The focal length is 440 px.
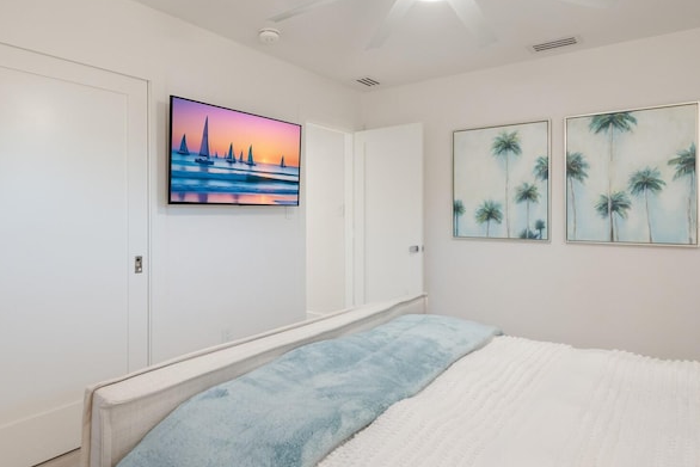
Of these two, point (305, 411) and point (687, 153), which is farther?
point (687, 153)

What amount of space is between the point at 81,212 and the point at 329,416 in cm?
188

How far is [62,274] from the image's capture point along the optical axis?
227 centimetres

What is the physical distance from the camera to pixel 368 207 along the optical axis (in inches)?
163

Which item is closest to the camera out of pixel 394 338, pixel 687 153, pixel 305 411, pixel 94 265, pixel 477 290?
pixel 305 411

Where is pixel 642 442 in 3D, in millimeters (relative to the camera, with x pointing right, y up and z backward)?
(793, -567, -1192)

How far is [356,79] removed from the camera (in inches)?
154

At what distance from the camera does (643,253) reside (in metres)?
3.05

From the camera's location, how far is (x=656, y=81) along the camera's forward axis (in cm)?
298

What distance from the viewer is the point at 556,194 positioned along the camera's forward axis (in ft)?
11.0

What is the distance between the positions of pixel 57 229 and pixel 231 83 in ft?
4.90

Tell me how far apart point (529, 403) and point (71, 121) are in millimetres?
2488

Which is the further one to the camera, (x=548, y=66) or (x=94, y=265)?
(x=548, y=66)

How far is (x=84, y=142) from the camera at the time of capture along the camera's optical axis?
2321 mm

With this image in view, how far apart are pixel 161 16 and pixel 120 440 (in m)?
2.44

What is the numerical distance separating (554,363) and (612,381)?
228mm

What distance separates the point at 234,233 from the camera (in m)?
3.12

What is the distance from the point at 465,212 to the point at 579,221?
90cm

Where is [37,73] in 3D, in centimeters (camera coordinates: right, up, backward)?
(-155, 79, -214)

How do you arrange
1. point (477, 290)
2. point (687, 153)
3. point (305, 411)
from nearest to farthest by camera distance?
point (305, 411) → point (687, 153) → point (477, 290)

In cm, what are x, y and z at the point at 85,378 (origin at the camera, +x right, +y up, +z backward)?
(-143, -78, -237)

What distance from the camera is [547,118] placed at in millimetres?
3375
